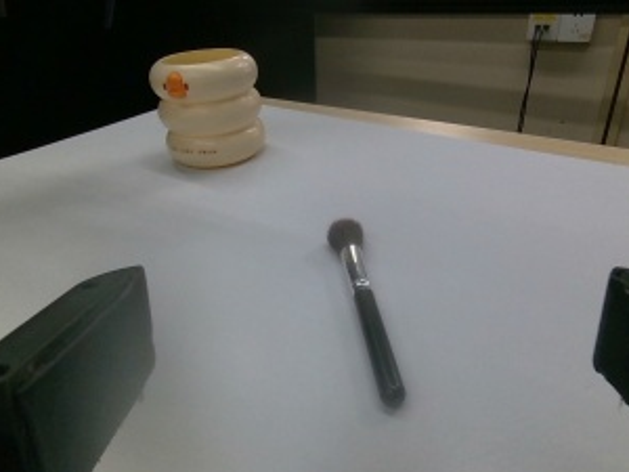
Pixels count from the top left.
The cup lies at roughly 421 millimeters from the camera.
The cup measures 96 millimeters across.
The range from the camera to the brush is 245 millimeters.
